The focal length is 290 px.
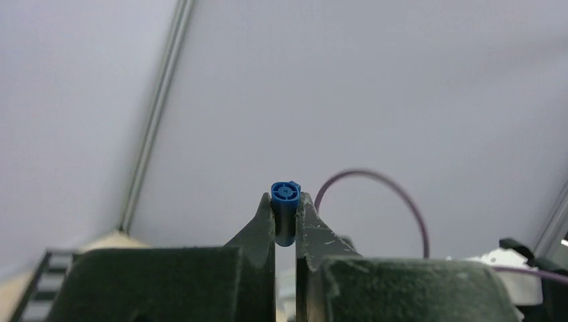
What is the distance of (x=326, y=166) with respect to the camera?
2.441 ft

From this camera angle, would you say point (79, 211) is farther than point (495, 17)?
Yes

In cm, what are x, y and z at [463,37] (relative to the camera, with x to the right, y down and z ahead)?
(40.1, -28.3, 65.6)

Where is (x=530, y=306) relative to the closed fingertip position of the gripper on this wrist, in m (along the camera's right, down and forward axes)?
(0.328, 0.178, 0.240)

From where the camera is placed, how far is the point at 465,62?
0.661 m

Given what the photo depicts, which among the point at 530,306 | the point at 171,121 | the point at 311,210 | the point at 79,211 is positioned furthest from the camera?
the point at 171,121

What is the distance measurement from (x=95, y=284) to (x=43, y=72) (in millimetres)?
638

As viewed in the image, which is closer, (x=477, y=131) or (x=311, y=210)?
(x=311, y=210)

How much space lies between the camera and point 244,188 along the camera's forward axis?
2.593ft

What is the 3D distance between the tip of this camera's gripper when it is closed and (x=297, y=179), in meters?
0.614

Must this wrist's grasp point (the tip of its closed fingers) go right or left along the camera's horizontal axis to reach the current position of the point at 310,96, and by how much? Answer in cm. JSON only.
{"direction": "right", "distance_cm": 5.5}

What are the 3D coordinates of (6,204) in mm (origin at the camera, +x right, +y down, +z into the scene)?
(-511, 79, 519)

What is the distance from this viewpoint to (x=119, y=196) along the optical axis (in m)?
0.817

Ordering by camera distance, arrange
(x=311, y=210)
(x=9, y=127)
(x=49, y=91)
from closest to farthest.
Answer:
(x=311, y=210) → (x=9, y=127) → (x=49, y=91)

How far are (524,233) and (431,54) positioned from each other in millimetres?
480

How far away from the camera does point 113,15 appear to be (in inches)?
22.97

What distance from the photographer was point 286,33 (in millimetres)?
725

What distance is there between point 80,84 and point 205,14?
356mm

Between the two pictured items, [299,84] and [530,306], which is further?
[299,84]

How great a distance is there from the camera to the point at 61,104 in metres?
0.548

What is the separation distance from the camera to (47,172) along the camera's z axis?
0.571 m

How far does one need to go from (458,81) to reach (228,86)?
1.846ft

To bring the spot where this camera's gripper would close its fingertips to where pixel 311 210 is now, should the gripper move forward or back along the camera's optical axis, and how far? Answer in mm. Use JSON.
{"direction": "back", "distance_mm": 35}

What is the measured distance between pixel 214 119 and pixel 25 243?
0.479m

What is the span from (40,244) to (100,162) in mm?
209

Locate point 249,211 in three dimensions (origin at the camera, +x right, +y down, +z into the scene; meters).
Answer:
(-0.108, 0.139, 0.795)

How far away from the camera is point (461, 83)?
66.7 cm
